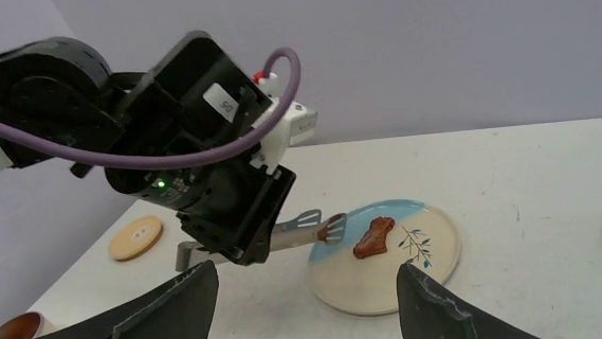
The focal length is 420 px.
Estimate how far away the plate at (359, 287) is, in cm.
58.0
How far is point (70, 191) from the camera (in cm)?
89.4
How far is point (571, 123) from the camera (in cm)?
65.6
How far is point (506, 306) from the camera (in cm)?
44.9
